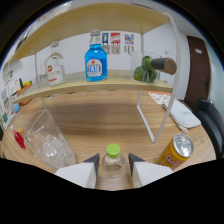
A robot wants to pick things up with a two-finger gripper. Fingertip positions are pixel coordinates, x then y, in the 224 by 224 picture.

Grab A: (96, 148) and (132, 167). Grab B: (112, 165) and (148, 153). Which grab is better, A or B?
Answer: A

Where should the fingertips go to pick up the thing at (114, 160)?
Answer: [[99, 159], [125, 162]]

